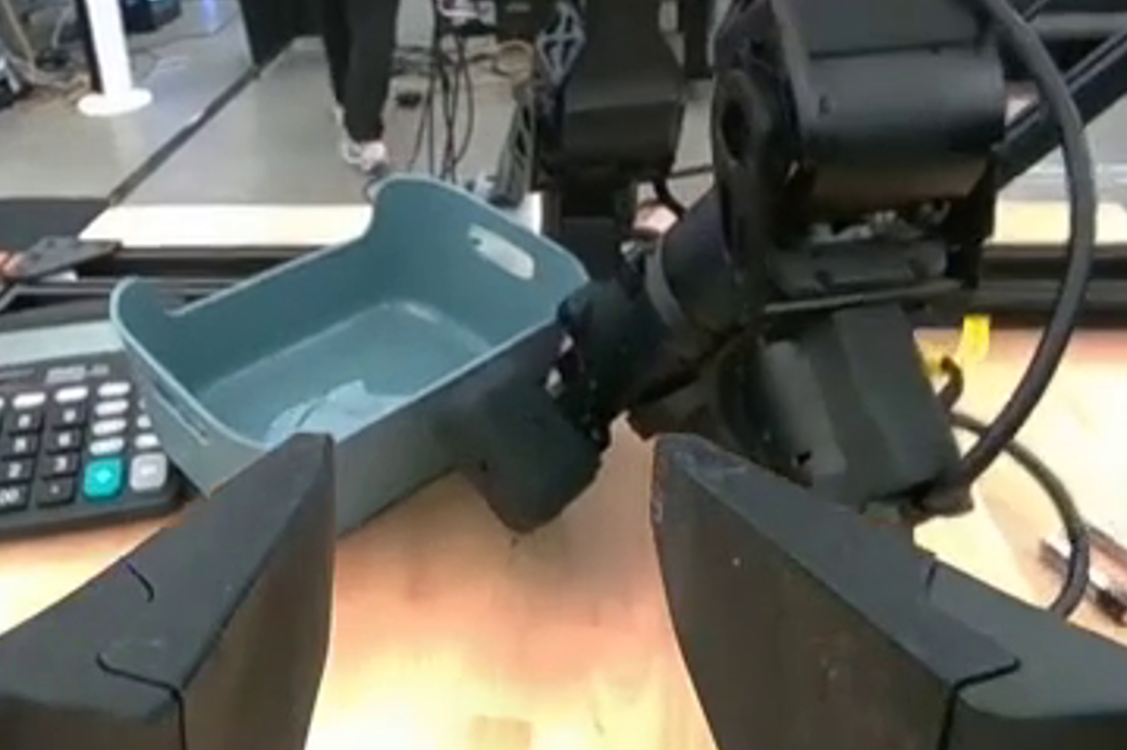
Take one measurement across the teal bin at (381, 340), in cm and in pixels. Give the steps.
Actual size ≈ 21.2 cm
Edge pixels: (160, 435), (581, 272)
Apparent size = √((581 − 160)² + (435 − 272)²) = 451 px
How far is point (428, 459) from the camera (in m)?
0.431
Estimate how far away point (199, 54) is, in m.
4.595
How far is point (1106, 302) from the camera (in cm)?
54.5
